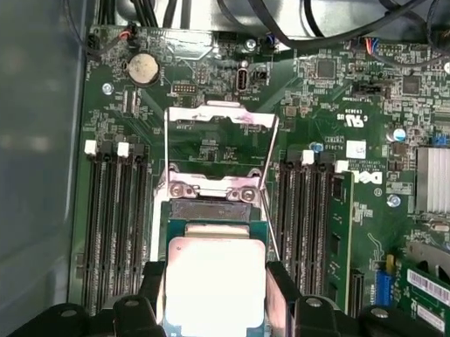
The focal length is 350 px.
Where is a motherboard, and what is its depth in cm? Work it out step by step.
Position in the image: (345, 171)
Edge pixels: (77, 168), (438, 185)
Apparent span = √((438 - 77)² + (185 - 168)²) = 361 px
True span ≈ 23.3 cm
Distance from the camera = focal length · true span / apparent span = 350 · 23.3 / 361 = 22.6 cm
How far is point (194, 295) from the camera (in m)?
0.149
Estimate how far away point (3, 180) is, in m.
0.147
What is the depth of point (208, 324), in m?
0.148
